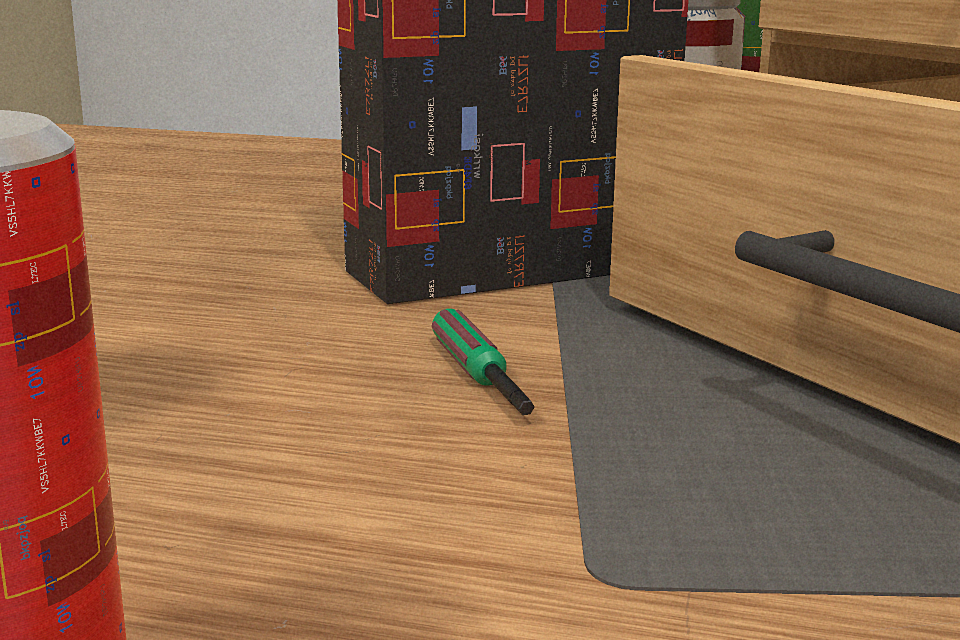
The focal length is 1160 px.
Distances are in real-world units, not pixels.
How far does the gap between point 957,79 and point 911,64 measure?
27 millimetres

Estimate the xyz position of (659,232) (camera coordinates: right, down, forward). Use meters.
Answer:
(0.077, -0.038, 0.502)

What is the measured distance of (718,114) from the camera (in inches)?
18.08

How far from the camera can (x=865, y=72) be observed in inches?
23.36

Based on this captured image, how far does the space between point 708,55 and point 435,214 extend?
19.7cm

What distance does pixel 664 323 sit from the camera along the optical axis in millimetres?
525

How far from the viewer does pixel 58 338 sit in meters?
0.22

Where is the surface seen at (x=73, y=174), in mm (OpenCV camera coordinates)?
(-78, -28, 222)

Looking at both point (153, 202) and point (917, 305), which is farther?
point (153, 202)

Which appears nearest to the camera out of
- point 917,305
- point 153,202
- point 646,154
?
point 917,305

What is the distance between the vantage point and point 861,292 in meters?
0.37

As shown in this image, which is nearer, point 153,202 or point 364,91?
point 364,91

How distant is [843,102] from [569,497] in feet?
0.56

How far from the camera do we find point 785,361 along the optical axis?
45.0 centimetres

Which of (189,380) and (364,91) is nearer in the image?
(189,380)

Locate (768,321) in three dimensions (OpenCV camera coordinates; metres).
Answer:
(0.113, 0.001, 0.454)

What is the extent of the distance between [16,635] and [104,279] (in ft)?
1.25

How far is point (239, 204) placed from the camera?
0.74 meters

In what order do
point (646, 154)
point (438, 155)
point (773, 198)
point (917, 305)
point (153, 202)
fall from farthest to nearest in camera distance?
point (153, 202) > point (438, 155) > point (646, 154) > point (773, 198) > point (917, 305)

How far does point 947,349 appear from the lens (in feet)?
1.27

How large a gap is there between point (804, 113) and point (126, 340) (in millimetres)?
294

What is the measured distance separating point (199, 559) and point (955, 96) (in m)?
0.48

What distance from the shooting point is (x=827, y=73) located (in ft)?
1.90
